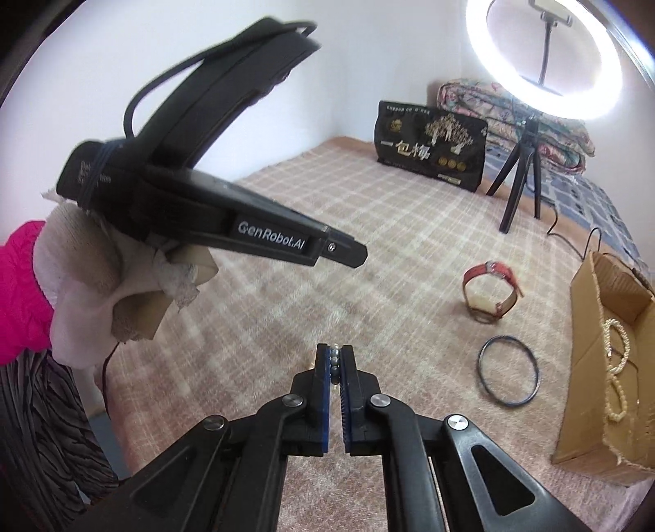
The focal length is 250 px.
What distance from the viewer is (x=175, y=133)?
0.212 feet

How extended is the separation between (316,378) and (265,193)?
0.396 m

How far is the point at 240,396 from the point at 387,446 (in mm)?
154

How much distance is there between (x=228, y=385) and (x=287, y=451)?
5.68 inches

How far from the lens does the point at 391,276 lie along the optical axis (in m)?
0.263

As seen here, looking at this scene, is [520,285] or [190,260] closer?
[190,260]

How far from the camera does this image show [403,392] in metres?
0.175

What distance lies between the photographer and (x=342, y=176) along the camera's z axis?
45.5 centimetres

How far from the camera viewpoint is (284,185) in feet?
1.436

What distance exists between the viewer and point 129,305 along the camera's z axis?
3.75 inches

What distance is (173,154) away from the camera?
68mm

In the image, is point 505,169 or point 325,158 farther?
point 325,158

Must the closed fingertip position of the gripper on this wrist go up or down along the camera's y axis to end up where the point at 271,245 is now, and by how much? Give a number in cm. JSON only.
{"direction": "up", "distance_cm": 5.2}

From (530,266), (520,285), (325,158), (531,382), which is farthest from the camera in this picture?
(325,158)

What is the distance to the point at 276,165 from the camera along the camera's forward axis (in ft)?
1.711

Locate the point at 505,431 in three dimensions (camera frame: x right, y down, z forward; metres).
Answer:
(0.138, 0.115, 0.136)

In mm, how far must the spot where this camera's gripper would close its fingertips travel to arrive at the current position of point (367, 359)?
78

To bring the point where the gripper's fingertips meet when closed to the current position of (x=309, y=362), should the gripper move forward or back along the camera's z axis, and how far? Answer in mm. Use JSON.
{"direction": "forward", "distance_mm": 71}

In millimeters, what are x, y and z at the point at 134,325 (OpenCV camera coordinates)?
(-100, 21, 101)

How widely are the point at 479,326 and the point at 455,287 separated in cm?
5.4

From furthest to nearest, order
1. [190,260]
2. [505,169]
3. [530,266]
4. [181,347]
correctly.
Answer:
[505,169] > [530,266] > [181,347] > [190,260]

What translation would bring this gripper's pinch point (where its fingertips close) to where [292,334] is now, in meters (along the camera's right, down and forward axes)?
(-0.034, 0.008, 0.091)

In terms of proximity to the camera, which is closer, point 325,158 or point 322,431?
point 322,431

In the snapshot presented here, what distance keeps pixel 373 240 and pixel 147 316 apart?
0.261 meters

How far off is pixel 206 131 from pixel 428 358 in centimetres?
21.1

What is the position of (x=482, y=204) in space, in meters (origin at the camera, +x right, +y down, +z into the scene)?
(0.274, -0.143, 0.375)

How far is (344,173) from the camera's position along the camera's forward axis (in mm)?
465
